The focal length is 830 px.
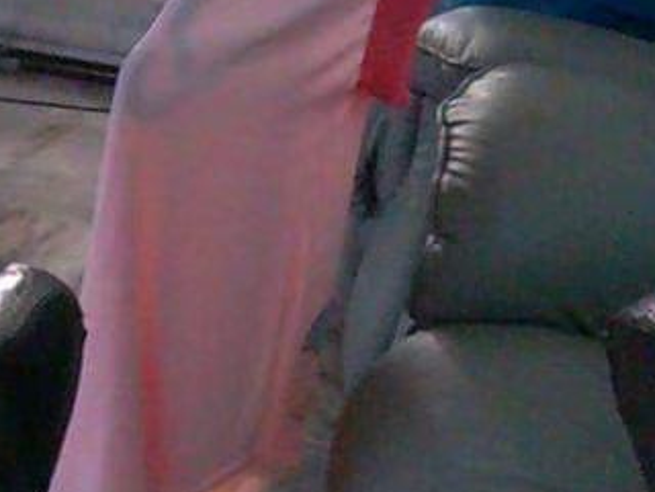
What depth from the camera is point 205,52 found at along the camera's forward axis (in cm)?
38.5

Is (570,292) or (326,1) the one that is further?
(570,292)

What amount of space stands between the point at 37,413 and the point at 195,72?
0.317 meters

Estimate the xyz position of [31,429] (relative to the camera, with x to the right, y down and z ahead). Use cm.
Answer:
(-3.1, 1.9, 8.4)

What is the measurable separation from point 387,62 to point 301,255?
13.6 centimetres

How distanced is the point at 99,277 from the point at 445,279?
0.293m

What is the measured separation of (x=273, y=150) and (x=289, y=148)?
12mm

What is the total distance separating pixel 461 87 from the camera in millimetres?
689

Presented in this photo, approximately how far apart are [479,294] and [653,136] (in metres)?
0.179

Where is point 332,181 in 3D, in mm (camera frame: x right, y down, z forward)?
(2, -37, 490)

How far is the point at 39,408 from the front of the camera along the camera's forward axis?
86 mm

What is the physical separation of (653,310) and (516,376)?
480 mm

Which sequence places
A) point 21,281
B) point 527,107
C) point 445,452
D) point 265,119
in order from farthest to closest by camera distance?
point 527,107 → point 445,452 → point 265,119 → point 21,281

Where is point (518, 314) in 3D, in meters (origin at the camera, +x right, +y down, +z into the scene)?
(0.137, 0.050, 0.605)

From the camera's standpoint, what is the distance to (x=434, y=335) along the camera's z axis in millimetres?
614

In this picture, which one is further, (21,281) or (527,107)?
(527,107)

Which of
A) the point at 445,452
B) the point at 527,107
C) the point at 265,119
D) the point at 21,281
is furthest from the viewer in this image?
the point at 527,107

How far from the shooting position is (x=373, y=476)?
1.786 feet

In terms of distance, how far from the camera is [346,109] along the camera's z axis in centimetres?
47.7

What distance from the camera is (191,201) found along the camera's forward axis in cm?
41.4

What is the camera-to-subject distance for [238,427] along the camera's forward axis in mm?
514

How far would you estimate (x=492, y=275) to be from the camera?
0.601m

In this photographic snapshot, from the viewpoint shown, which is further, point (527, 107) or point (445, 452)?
point (527, 107)
